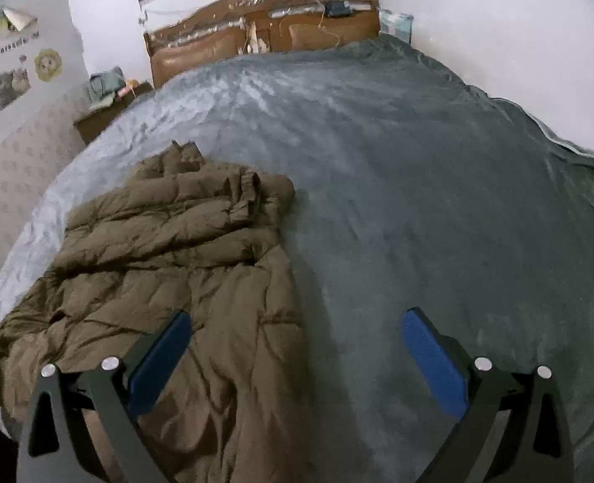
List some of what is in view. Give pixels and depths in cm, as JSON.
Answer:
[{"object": "wooden headboard", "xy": [262, 31], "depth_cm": 139.8}, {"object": "blanket", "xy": [421, 177], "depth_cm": 39.9}, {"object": "jacket", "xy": [161, 261], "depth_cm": 32.0}]

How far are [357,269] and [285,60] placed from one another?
4.649 feet

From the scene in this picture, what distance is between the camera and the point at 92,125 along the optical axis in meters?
1.48

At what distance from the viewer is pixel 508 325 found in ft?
0.69

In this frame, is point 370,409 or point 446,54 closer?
point 370,409

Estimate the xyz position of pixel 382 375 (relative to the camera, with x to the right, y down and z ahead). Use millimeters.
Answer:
(80, 126, 211)

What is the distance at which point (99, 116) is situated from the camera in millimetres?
1445

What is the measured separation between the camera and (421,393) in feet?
0.63

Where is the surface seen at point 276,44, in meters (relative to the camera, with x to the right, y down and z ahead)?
(-0.139, -1.380, 1.440)

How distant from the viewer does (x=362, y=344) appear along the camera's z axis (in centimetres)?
23.7

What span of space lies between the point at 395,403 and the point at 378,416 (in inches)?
0.78

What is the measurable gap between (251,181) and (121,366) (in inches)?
12.92

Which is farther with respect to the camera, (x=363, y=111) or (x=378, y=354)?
(x=363, y=111)

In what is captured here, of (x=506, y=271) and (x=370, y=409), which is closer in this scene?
(x=370, y=409)

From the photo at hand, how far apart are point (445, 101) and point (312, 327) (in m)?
0.77

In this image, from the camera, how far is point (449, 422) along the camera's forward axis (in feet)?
0.54

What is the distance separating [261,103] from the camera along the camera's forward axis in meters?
0.77

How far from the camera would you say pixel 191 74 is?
4.165 feet
